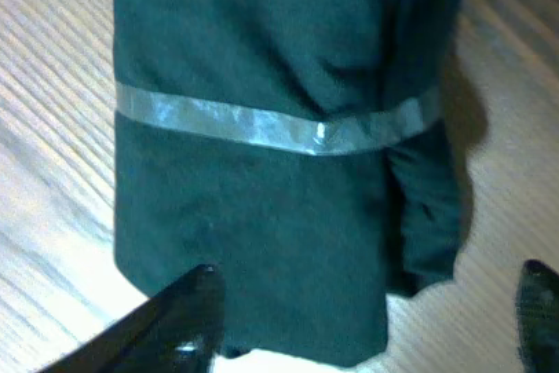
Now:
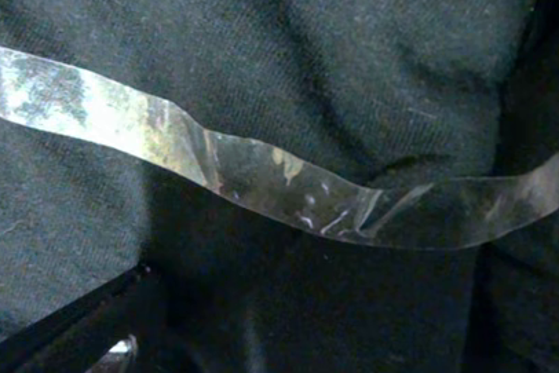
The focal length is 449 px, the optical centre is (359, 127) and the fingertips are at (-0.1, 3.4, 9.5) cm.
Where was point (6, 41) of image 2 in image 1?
[156, 90]
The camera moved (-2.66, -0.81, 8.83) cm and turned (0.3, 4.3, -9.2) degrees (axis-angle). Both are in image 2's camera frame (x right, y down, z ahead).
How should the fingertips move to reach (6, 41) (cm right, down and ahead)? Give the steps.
Same point in image 1: (156, 90)
Lens distortion: small
Without the rotation = (156, 90) rotated by (-0.3, -4.3, 9.2) degrees = (123, 55)
Parallax in x = 123 - 6 = 117 px
Pixels from centre = 123 - 359 = -236 px
Depth = (focal length * move right - pixels from centre * move ahead) / parallax = (449 * (-2.66) - (-236) * 8.83) / 117 = (-1194.34 - (-2083.88)) / 117 = 889.54 / 117 = 7.6 cm
Right of the camera = (x - centre x) * depth / focal length = (6 - 359) * 7.6 / 449 = -6.0 cm
Down from the camera = (y - centre y) * depth / focal length = (41 - 127) * 7.6 / 449 = -1.5 cm
From the fingertips = (right, down, depth) - fingertips = (-6.0, -1.5, 7.6) - (-0.1, 3.4, 9.5) = (-5.9, -4.9, -1.9) cm
Is that point where the fingertips would close? no
